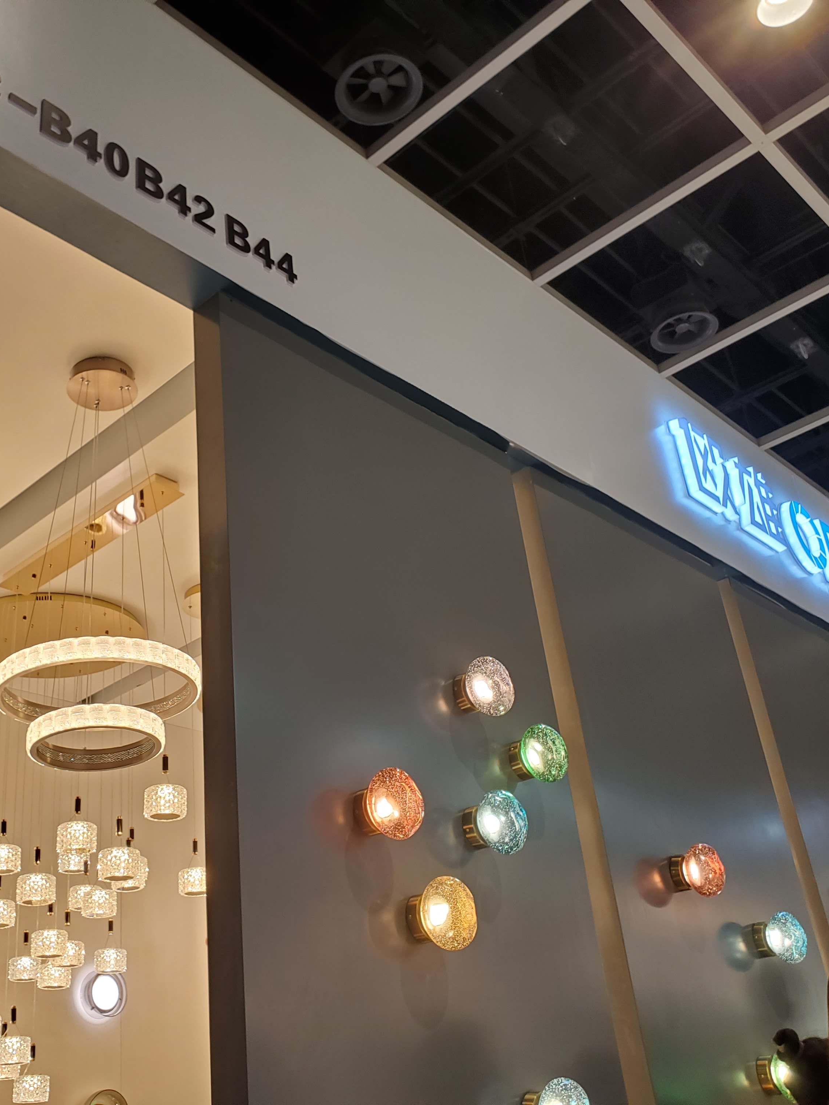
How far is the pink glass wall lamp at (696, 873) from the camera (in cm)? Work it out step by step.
Opposite edges: (667, 869), (724, 869)
True size ~ 16.0 cm
Size in the image = 724 - 667 = 57 px
Focal length ~ 1110 px
Depth = focal length * true size / size in the image = 1110 * 16.0 / 57 = 311.6 cm
